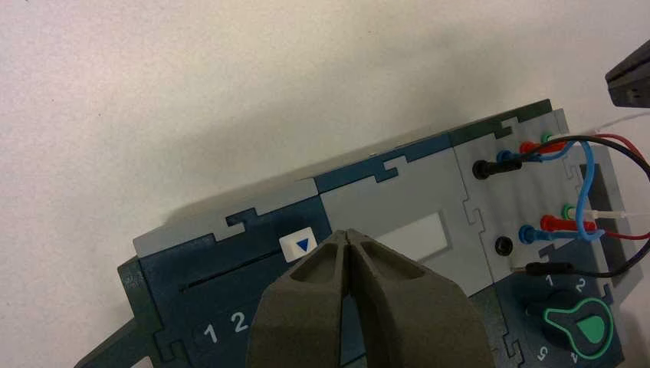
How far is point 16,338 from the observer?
0.217m

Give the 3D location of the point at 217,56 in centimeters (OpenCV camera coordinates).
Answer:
(-8.4, -10.2, 26.2)

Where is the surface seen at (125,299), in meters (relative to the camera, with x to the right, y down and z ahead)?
(-0.142, 0.082, 0.236)

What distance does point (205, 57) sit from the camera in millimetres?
259

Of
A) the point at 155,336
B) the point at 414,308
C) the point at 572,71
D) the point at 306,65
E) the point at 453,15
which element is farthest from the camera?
the point at 572,71

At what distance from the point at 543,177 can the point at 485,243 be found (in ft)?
0.233

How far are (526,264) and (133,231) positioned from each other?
0.929ft

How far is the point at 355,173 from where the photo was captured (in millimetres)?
200

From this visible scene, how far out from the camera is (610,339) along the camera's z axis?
22.9cm

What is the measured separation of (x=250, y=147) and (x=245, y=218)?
0.330 ft

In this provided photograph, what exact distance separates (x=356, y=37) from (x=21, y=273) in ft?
1.016

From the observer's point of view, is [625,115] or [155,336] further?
[625,115]

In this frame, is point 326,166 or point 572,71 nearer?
point 326,166

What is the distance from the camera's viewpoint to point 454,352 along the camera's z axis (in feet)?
0.226

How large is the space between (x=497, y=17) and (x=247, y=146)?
29.7cm

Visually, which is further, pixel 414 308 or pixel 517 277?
pixel 517 277

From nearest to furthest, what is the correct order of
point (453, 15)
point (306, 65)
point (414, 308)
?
point (414, 308) < point (306, 65) < point (453, 15)

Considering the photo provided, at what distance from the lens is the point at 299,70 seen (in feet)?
0.922

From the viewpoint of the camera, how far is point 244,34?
269 mm

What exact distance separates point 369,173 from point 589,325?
18.6 cm

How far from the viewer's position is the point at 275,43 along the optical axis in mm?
276

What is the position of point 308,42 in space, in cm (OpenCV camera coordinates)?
(-1.3, -12.2, 28.4)

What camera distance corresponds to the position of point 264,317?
0.237 ft
